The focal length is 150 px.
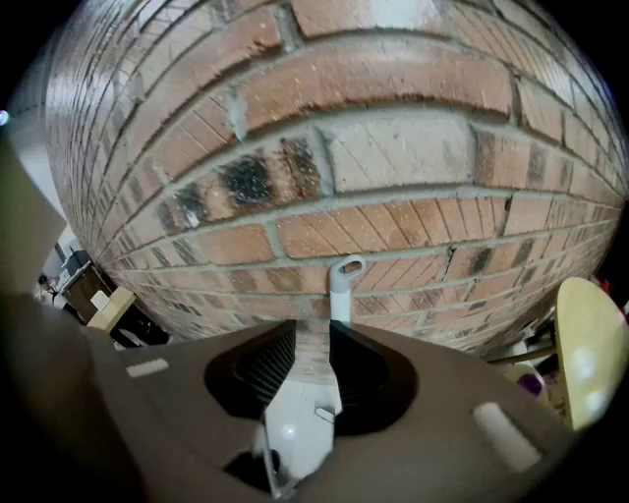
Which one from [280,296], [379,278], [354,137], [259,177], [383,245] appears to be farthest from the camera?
[280,296]

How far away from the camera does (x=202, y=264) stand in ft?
0.641

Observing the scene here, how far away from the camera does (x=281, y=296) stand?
0.675 ft

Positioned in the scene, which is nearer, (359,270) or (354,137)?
(354,137)

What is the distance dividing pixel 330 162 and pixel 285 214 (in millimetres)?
58

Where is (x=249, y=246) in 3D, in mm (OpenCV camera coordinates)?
(-72, -4, 158)

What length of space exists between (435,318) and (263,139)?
1.103 ft

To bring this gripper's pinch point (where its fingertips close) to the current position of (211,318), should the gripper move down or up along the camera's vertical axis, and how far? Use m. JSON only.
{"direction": "down", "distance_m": 0.133}

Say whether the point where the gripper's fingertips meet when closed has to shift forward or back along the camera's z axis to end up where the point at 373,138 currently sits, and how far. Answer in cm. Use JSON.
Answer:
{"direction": "back", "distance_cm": 2.2}

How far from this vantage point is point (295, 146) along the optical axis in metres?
0.095

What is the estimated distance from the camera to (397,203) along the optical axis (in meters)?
0.109

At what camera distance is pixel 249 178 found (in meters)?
0.113

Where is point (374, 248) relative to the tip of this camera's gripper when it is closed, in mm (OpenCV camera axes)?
(65, -54, 30)

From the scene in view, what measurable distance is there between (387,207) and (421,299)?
14.7 cm

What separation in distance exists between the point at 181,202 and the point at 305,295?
0.636ft

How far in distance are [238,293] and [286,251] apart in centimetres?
13.4

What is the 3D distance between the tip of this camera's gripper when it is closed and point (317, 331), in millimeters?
182

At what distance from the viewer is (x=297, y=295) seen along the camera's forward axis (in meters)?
0.198

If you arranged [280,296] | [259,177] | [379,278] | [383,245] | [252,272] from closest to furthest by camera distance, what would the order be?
[259,177], [383,245], [379,278], [252,272], [280,296]

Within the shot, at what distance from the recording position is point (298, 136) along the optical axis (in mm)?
90

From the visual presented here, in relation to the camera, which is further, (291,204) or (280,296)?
(280,296)

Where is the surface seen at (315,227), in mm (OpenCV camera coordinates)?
(2, -20, 133)

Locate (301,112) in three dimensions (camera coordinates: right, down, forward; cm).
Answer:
(-0.9, -9.4, 8.0)

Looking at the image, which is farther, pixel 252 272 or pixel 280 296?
pixel 280 296

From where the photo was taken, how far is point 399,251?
0.134 metres

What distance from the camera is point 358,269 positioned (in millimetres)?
150

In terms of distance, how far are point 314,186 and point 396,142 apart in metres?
0.069
